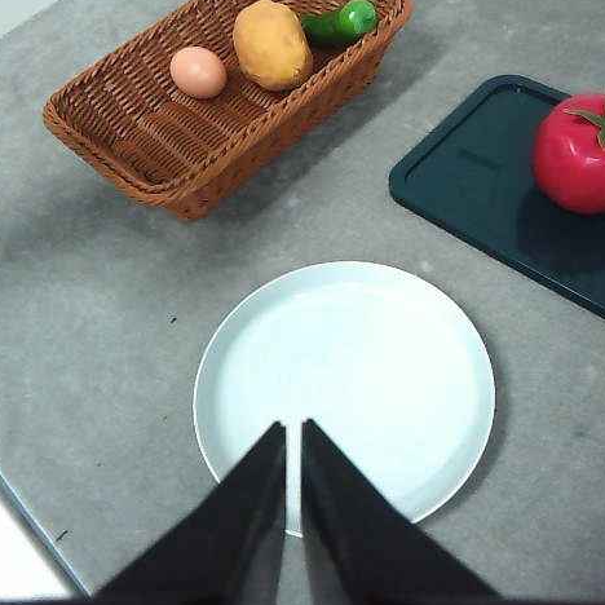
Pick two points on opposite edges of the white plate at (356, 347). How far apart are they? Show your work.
Physical span ≈ 18.3 cm
Opposite edges: (195, 413), (491, 377)
Span in pixels = √((491 − 195)² + (413 − 377)²) = 298 px
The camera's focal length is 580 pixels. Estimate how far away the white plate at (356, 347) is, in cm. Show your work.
Distance = focal length × physical span / span in pixels = 580 × 18.3 / 298 = 35.6 cm
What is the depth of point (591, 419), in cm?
33.9
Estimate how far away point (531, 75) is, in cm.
49.7
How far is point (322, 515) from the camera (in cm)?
8.9
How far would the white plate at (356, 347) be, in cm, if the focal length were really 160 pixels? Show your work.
Distance = focal length × physical span / span in pixels = 160 × 18.3 / 298 = 9.8 cm
